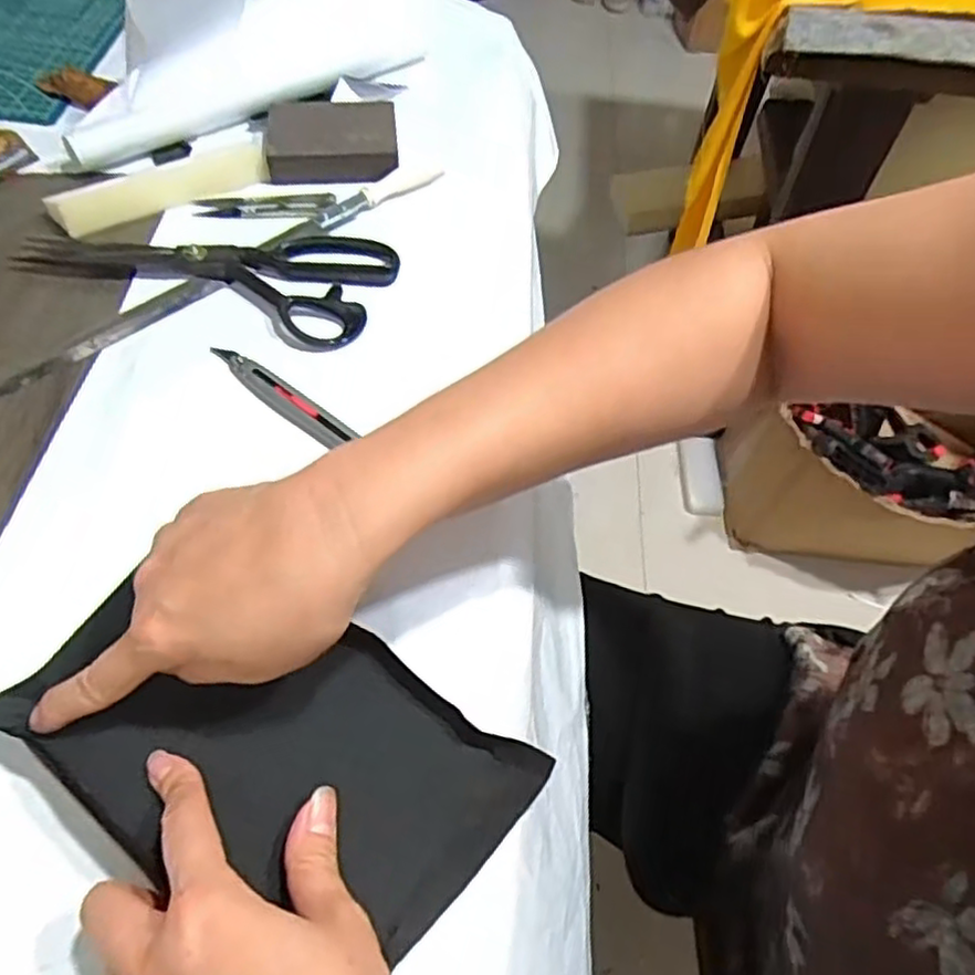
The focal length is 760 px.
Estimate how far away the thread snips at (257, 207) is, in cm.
55.6
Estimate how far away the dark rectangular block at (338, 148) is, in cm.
58.6
